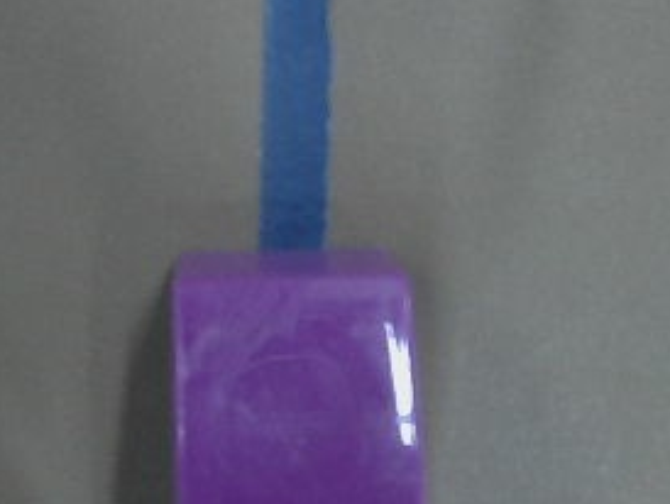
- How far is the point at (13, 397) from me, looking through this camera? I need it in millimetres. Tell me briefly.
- 165 millimeters from the camera.
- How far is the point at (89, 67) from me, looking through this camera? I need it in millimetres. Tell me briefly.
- Close to 158 millimeters.
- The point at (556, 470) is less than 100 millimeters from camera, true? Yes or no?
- No.
